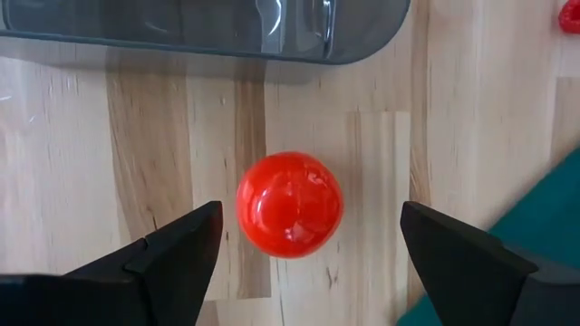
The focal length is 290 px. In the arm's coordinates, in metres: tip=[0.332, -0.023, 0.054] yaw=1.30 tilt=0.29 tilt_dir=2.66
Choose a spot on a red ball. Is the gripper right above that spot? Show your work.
Red ball: pixel (289, 204)
Going straight down, the gripper lands at: (310, 202)
Gap right in the picture ≈ -0.010 m
Gap up in the picture ≈ -0.001 m
Picture right, in the arm's axes = (cos(yaw), sin(yaw)) = (cos(1.30), sin(1.30)) = (0.267, 0.964)
Picture up, in the arm's axes = (-sin(yaw), cos(yaw)) = (-0.964, 0.267)
Move = gap right × picture right + gap up × picture up = -0.010 × (0.267, 0.964) + (-0.001) × (-0.964, 0.267) = (-0.002, -0.010) m
Target = tip + move = (0.332, -0.023) + (-0.002, -0.010) = (0.330, -0.033) m
Length of the move = √((-0.002)² + (-0.010)²) = 0.010 m
Lined up (within 0.02 m)? 0.010 < 0.02, so yes
